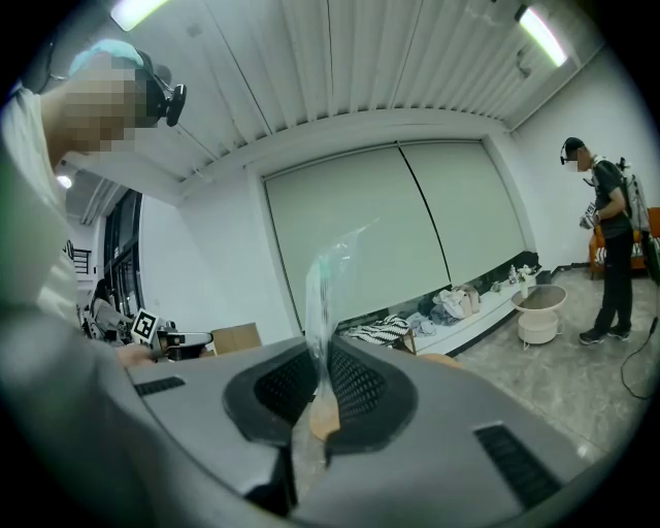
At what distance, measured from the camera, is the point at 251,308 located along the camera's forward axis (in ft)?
4.717

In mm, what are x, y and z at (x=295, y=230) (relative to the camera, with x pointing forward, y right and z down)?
(1666, -362, -336)

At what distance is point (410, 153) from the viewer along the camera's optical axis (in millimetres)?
1637

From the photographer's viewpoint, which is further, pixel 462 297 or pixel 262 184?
pixel 262 184

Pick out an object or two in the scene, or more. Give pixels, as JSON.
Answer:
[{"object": "thin clear plastic packet", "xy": [318, 293]}]

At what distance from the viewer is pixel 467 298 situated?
50.88 inches

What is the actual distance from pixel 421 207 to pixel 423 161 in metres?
0.688

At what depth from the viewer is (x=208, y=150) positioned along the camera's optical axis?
4.320ft

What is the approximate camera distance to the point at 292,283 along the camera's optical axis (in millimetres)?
1635

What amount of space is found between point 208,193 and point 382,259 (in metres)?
2.214

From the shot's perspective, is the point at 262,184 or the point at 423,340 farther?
the point at 262,184

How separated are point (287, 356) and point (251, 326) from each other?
165.5cm

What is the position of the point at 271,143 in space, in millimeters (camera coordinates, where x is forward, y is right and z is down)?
(1460, -641, -1328)

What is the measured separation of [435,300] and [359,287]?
95.5 centimetres

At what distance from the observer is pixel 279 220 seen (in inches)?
66.50

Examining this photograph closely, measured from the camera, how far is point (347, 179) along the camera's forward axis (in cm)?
165.9

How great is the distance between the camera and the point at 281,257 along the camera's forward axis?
5.435ft
